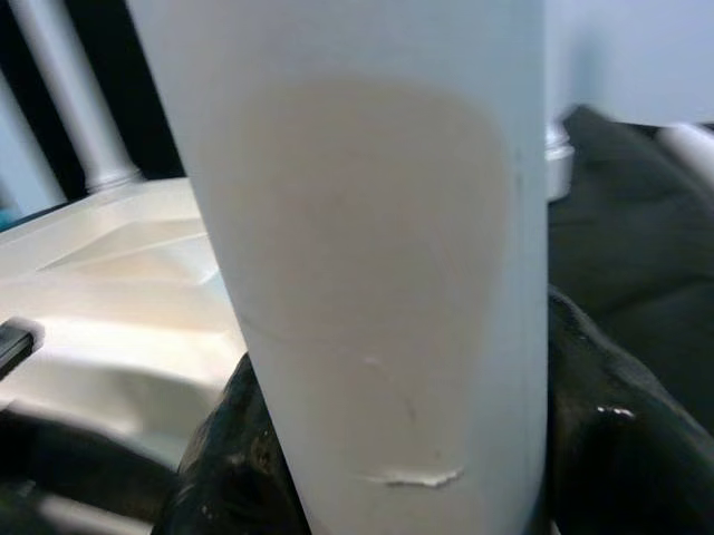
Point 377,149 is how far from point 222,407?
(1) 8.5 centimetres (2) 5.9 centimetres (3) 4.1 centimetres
3
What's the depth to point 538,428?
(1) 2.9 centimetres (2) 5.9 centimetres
2
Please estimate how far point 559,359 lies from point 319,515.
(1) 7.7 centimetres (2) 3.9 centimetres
2
